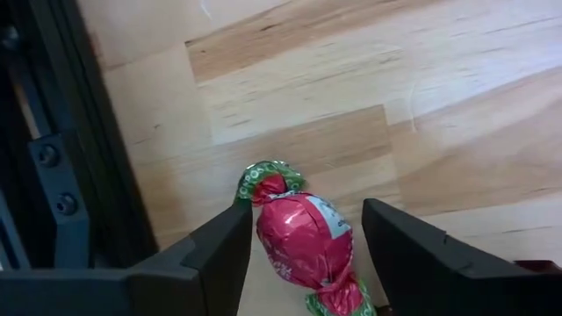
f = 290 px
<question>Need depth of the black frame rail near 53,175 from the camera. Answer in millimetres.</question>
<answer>112 mm</answer>
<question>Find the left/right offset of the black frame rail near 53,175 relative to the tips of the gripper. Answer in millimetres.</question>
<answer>102 mm to the left</answer>
